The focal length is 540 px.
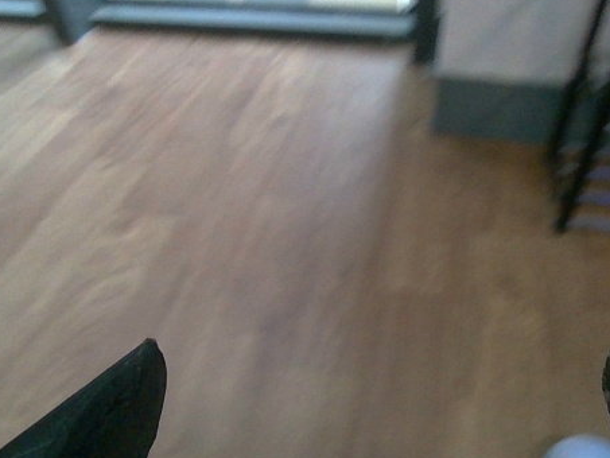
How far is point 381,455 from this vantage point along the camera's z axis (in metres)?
0.562

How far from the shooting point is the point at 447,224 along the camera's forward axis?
771mm

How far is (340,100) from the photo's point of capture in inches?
40.91

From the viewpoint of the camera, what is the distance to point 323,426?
59.1 cm

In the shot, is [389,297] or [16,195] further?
[16,195]

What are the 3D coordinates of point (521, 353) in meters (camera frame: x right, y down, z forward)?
(0.256, 0.147, 0.616)

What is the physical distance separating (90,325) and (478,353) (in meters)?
0.503

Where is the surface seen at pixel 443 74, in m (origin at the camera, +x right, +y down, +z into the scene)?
(0.231, -0.256, 0.889)

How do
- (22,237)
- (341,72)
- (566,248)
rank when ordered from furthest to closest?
(341,72), (22,237), (566,248)

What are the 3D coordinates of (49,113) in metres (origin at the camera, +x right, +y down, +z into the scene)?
(-0.535, -0.241, 1.153)

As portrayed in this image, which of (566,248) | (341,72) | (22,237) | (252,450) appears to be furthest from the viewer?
(341,72)

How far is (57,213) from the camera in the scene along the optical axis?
0.911 meters

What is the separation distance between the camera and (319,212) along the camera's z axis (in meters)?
0.827

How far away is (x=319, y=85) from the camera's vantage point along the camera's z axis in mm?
1083

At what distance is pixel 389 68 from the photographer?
3.603 feet

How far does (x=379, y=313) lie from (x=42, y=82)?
99.7 centimetres

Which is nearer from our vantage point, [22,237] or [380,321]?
[380,321]

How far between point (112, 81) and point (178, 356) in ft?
2.541

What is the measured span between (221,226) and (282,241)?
0.104 metres

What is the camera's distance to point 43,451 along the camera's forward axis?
2.75 inches

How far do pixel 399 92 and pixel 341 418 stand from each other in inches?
25.94

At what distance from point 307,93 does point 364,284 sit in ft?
1.633

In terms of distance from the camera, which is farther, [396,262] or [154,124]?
[154,124]
